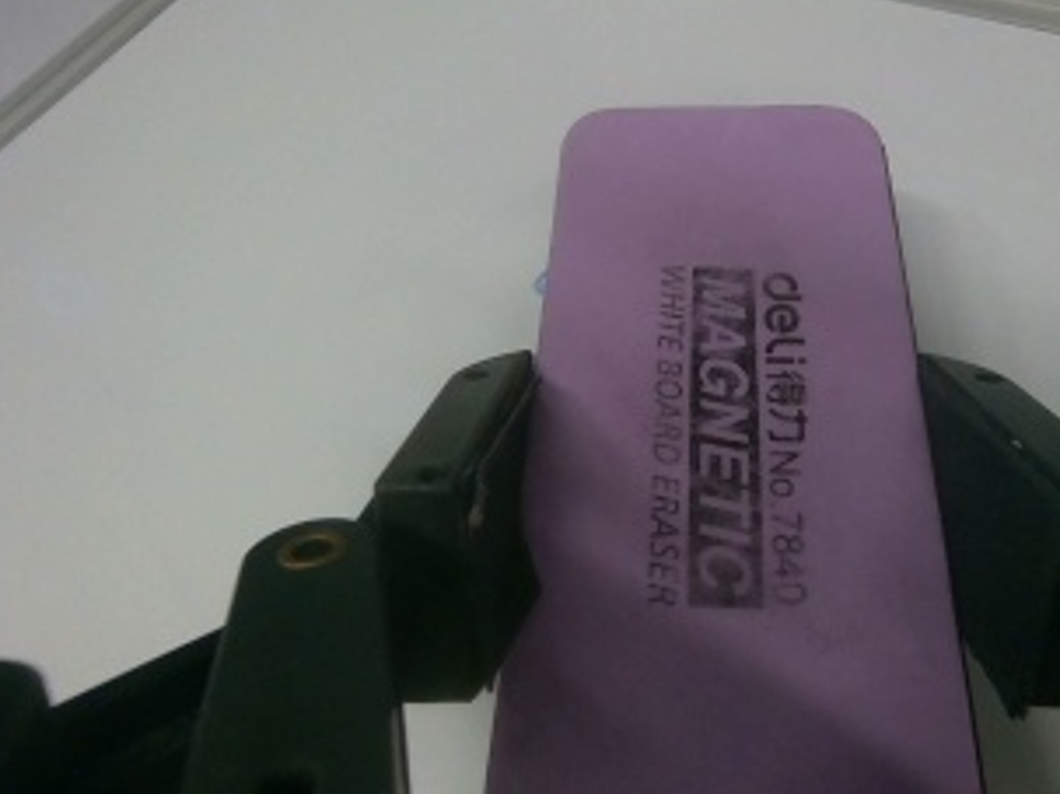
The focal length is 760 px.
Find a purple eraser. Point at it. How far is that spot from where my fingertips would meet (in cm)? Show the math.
Where the fingertips would meet: at (706, 418), depth: about 11.2 cm
Purple eraser: at (736, 655), depth: about 7.4 cm
Forward = object depth - fingertip depth = 7.4 - 11.2 = -3.8 cm
Right of the fingertips: about 0.0 cm
Down from the fingertips: about 2.1 cm
Straight-line distance = sqrt(forward^2 + right^2 + down^2) = sqrt((-3.8)^2 + 0.0^2 + 2.1^2) = 4.3 cm
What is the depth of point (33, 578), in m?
0.146
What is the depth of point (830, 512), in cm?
7.9
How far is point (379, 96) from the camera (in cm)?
19.3
